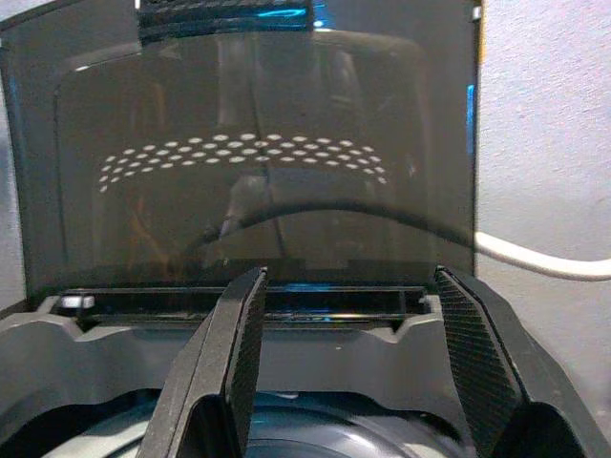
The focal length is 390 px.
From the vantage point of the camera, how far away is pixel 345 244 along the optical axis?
34.2cm

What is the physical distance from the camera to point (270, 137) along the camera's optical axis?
13.26 inches

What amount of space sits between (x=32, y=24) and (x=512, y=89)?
0.513 metres

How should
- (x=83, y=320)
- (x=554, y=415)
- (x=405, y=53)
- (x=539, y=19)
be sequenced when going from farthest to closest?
1. (x=539, y=19)
2. (x=83, y=320)
3. (x=405, y=53)
4. (x=554, y=415)

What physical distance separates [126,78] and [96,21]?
0.185 feet

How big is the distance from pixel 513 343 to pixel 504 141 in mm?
460

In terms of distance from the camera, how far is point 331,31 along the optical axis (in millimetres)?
316

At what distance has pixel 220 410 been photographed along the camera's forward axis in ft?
0.228

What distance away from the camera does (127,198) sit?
0.364 m

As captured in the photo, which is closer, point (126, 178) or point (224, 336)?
point (224, 336)

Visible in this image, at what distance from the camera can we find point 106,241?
37.4 cm

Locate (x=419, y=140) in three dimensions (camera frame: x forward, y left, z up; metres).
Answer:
(0.318, -0.094, 0.069)

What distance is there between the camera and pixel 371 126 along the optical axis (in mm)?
323

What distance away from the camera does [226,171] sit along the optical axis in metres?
0.348

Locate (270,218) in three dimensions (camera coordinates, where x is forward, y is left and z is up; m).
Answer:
(0.348, 0.031, 0.005)

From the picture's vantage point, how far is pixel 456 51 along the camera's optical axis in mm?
303

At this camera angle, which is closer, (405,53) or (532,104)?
(405,53)

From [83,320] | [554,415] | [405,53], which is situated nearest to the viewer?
[554,415]

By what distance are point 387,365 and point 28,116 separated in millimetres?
397

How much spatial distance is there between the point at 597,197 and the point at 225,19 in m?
0.459

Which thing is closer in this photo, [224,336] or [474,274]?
[224,336]

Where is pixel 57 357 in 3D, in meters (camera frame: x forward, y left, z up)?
(0.344, 0.222, -0.119)

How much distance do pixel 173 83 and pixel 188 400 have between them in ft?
1.079
